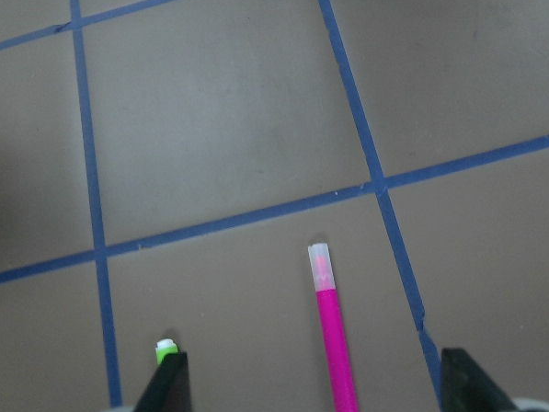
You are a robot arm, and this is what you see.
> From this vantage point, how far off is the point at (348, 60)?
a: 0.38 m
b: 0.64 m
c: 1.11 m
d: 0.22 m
a
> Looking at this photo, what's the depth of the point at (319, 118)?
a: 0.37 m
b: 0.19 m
a
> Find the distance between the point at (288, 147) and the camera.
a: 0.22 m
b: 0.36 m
b
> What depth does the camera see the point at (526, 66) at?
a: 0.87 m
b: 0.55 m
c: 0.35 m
c
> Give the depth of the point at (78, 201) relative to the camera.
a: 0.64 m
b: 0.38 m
b
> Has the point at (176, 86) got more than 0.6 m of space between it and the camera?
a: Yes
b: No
b
